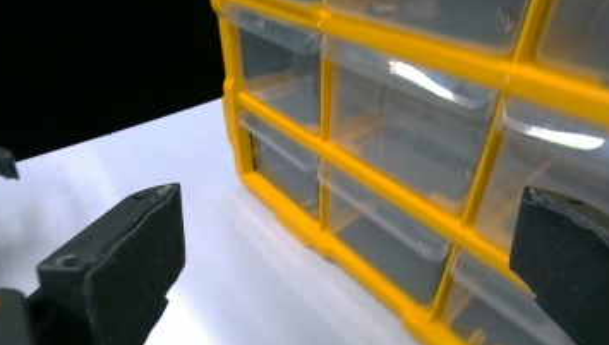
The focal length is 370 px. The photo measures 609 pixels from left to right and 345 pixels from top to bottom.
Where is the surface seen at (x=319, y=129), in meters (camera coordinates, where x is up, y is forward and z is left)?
(0.033, 0.284, -0.012)

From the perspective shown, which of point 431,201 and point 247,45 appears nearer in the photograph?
point 431,201

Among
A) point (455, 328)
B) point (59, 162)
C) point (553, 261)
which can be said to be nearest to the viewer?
point (553, 261)

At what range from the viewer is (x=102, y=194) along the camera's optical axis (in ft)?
1.407

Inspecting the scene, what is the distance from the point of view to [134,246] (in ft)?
0.231

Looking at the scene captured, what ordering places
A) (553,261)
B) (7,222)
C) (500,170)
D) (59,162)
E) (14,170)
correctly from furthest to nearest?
(59,162)
(7,222)
(14,170)
(500,170)
(553,261)

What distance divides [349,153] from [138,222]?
0.686 ft

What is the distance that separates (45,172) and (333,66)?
0.410m

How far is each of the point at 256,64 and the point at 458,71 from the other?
0.637 feet

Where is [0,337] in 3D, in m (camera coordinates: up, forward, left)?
(-0.022, 0.051, 0.041)

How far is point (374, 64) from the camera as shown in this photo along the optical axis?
0.211 meters

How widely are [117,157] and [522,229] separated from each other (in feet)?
1.640

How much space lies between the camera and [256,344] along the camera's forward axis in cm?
28.3

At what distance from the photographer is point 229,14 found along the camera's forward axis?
12.18 inches

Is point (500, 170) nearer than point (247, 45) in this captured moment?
Yes

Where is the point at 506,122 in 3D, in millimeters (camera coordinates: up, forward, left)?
(22, 162, -89)

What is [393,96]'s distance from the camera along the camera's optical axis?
8.55 inches

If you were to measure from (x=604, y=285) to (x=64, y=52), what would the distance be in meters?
0.794

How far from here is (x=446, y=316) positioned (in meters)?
0.255

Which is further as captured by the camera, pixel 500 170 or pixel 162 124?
pixel 162 124

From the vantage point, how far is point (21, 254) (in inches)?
14.18

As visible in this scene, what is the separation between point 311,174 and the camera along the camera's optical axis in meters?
0.321

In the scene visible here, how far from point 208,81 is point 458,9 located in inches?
28.92
